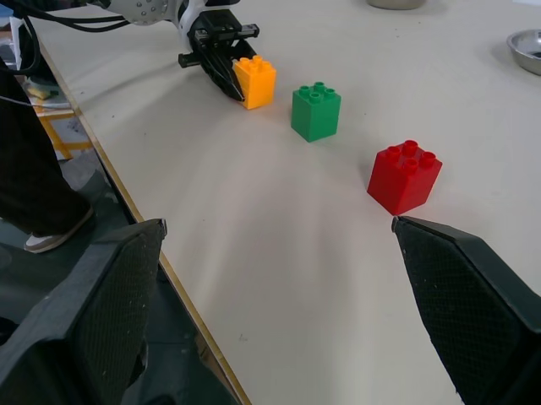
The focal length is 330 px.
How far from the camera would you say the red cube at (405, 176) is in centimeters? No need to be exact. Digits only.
22

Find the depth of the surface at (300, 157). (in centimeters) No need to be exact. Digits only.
29

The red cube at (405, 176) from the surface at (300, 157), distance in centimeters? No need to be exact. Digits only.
10

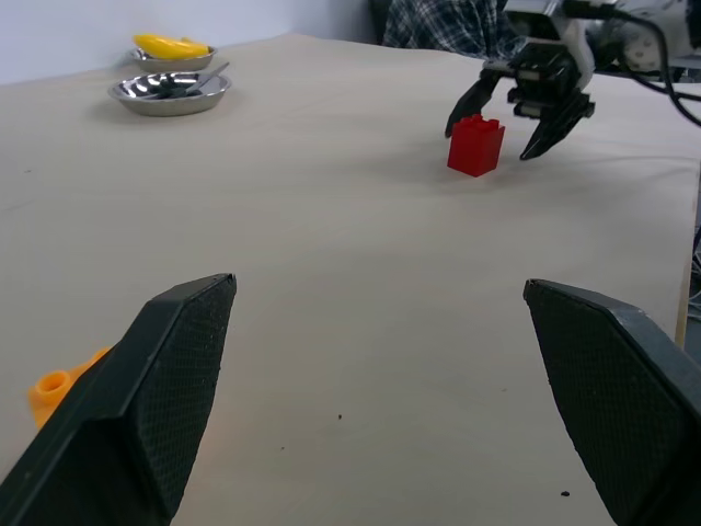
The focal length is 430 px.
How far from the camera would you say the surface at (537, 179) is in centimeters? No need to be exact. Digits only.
36

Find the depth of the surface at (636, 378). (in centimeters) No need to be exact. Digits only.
6

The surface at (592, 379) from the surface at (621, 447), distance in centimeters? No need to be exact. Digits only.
1

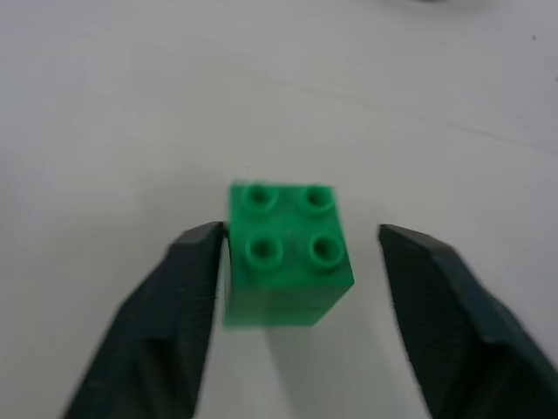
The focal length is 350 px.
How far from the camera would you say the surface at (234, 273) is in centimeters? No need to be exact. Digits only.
9

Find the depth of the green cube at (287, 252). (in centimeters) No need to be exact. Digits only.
9

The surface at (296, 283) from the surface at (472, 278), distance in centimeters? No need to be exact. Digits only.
4

